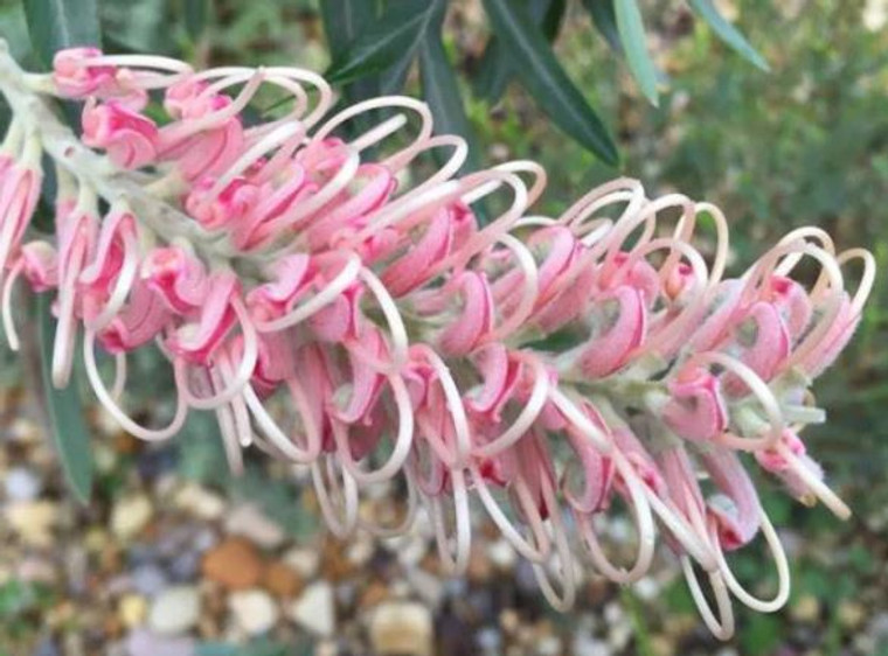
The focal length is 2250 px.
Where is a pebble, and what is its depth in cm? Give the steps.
Position in the image: (234, 564)
Opposite edges: (203, 559), (264, 569)
Apparent size = √((264 − 203)² + (569 − 559)²) = 62 px
Real size ≈ 2.1 cm
Distance = focal length × real size ÷ apparent size = 2250 × 2.1 ÷ 62 = 76.2 cm
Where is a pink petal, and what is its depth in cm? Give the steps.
Position in the image: (737, 496)
Opposite edges: (721, 448), (742, 545)
Apparent size = √((742 − 721)² + (545 − 448)²) = 99 px
Real size ≈ 1.6 cm
Distance = focal length × real size ÷ apparent size = 2250 × 1.6 ÷ 99 = 36.4 cm
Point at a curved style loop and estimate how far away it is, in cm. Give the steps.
Position in the image: (561, 562)
Opposite edges: (547, 480), (561, 612)
Apparent size = √((561 − 547)² + (612 − 480)²) = 133 px
Real size ≈ 2.2 cm
Distance = focal length × real size ÷ apparent size = 2250 × 2.2 ÷ 133 = 37.2 cm
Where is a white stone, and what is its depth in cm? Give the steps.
Position in the image: (255, 527)
Opposite edges: (229, 514), (283, 541)
Apparent size = √((283 − 229)² + (541 − 514)²) = 60 px
Real size ≈ 2.1 cm
Distance = focal length × real size ÷ apparent size = 2250 × 2.1 ÷ 60 = 78.8 cm
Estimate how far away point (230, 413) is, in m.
0.350
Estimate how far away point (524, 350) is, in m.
0.350
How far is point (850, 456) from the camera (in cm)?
69.5
